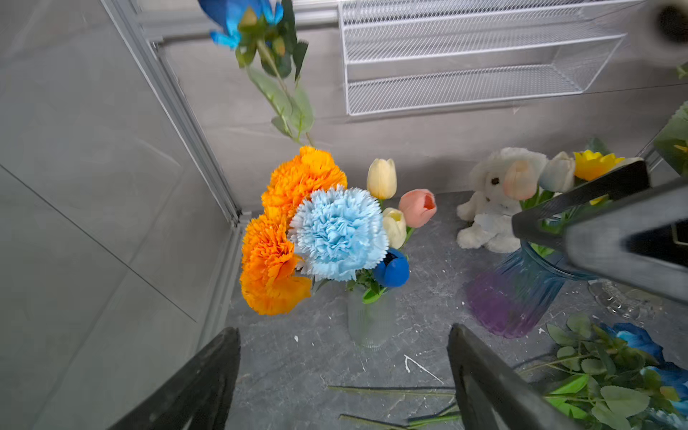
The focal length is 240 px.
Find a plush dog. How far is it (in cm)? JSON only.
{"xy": [510, 178], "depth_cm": 29.4}
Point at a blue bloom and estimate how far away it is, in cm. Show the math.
Pixel: (338, 236)
Edges: (327, 191), (348, 279)
Size in the image = √((348 − 327)² + (279 − 191)²) = 90 px
Actual size ≈ 6.3 cm
Depth = focal length × actual size ÷ size in the image = 240 × 6.3 ÷ 90 = 16.8 cm
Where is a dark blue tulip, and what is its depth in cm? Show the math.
Pixel: (390, 272)
Edges: (382, 286), (404, 255)
Size in the image = √((404 − 382)² + (286 − 255)²) = 38 px
Actual size ≈ 3.2 cm
Depth = focal length × actual size ÷ size in the image = 240 × 3.2 ÷ 38 = 20.2 cm
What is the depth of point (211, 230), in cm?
62.3
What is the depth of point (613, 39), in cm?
37.4
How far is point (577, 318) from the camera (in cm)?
44.7
